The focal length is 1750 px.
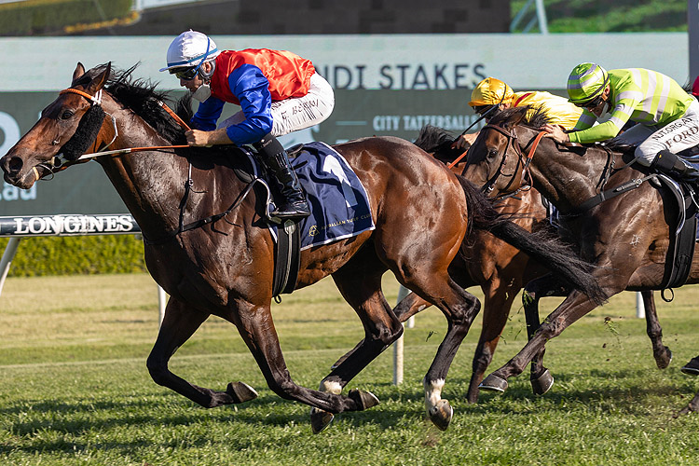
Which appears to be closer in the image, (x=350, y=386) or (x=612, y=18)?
(x=350, y=386)

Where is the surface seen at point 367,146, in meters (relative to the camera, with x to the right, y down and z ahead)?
(0.09, -0.43, 8.77)

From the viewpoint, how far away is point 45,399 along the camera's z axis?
37.3 ft

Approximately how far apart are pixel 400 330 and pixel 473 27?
9939mm

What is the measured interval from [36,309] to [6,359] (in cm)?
735

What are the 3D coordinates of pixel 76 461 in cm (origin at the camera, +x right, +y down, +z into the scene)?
(-116, 97, 745)

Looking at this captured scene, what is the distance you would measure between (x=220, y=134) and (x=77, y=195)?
1058 centimetres

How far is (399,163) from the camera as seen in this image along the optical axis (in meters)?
8.62

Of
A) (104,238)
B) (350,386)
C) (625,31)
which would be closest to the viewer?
(350,386)

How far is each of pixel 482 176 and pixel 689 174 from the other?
111 centimetres

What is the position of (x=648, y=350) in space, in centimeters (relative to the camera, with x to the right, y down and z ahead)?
(248, 98, 1455)

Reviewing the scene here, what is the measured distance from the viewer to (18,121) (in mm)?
17906

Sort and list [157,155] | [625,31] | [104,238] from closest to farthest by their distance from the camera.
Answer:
1. [157,155]
2. [625,31]
3. [104,238]

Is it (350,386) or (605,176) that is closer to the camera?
(605,176)

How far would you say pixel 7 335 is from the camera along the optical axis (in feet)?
70.5

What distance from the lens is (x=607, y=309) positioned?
2359 centimetres

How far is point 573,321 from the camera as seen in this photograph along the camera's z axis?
9.09 m

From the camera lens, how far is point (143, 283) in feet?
100.0

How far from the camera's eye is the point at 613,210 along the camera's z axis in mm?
9359

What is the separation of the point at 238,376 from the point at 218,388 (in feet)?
4.87

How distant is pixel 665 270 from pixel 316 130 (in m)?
8.84

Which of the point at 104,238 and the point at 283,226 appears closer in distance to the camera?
the point at 283,226

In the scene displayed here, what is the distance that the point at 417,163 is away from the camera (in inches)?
341
